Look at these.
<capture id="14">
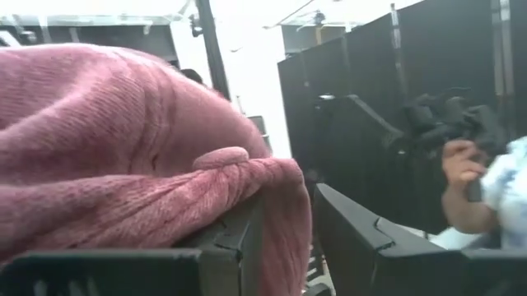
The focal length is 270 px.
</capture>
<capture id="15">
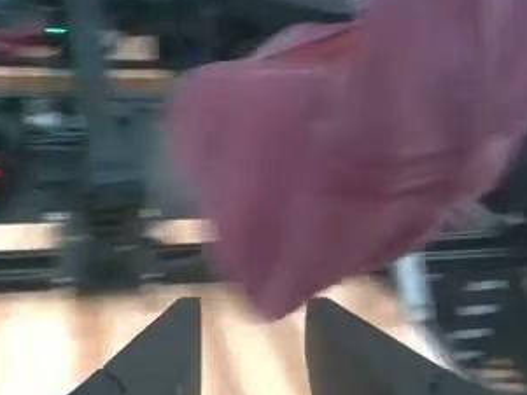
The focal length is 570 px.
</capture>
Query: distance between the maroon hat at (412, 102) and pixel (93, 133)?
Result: 22 inches
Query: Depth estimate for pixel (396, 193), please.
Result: 5 inches
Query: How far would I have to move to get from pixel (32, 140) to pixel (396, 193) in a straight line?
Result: 128 inches
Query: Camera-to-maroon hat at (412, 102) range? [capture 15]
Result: 5 inches
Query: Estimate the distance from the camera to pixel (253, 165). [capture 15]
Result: 6 inches
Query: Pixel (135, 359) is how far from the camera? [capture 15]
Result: 3 inches
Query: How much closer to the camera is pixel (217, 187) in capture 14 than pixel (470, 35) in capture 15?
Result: 2 inches
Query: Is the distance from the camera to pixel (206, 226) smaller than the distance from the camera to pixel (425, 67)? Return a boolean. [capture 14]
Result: true
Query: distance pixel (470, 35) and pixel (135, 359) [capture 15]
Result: 4 inches
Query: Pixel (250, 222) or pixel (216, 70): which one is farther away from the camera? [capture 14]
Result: pixel (216, 70)
